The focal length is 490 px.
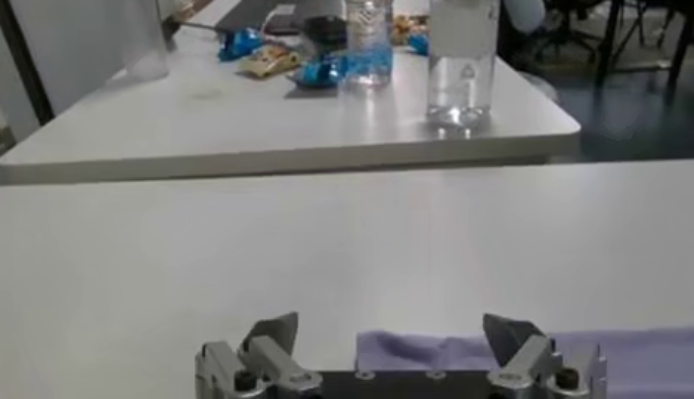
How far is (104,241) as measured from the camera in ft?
1.194

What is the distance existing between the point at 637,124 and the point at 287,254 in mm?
2632

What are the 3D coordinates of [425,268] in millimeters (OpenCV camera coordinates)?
(52, 45, 318)

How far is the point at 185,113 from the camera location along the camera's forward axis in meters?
0.594

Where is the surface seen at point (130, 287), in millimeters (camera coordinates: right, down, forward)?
(-140, 57, 318)

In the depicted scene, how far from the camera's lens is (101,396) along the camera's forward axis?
0.246 m

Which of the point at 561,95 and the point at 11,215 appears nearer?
the point at 11,215

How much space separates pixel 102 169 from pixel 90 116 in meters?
0.147

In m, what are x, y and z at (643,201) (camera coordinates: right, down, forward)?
(0.231, 0.002, 0.371)

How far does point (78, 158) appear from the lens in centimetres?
49.1

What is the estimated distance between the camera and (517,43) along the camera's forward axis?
2125 millimetres

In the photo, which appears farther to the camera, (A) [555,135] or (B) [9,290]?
(A) [555,135]

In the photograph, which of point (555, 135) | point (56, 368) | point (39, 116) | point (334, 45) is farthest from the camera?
point (39, 116)

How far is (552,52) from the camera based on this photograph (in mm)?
3616

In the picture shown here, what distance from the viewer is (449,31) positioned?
47.7cm

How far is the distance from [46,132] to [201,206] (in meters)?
0.287

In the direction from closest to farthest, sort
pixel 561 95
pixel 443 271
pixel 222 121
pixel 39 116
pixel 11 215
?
1. pixel 443 271
2. pixel 11 215
3. pixel 222 121
4. pixel 39 116
5. pixel 561 95

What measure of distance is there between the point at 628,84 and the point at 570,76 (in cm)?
34.8

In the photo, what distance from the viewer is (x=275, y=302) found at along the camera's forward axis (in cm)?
29.9

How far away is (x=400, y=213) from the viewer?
376mm

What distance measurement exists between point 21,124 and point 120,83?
1.194m

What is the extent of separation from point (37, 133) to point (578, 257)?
56.8 centimetres

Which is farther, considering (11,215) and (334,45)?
(334,45)
